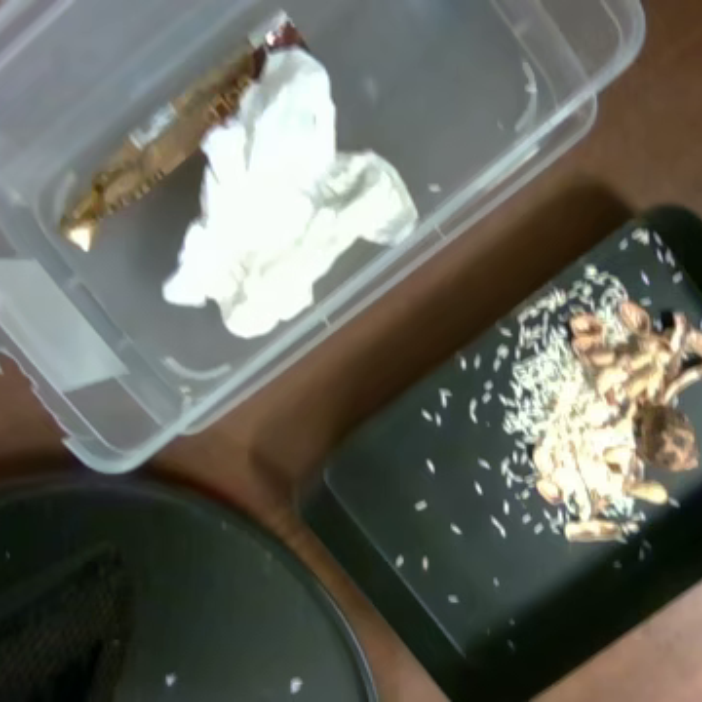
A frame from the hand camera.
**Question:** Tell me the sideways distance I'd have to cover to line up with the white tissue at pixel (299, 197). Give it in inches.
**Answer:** 2.8 in to the left

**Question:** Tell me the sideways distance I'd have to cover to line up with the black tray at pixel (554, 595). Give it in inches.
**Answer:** 3.0 in to the right

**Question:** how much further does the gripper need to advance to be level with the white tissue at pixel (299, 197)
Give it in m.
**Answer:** 0.264 m

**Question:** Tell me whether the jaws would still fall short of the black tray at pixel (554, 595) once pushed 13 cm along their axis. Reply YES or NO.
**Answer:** YES

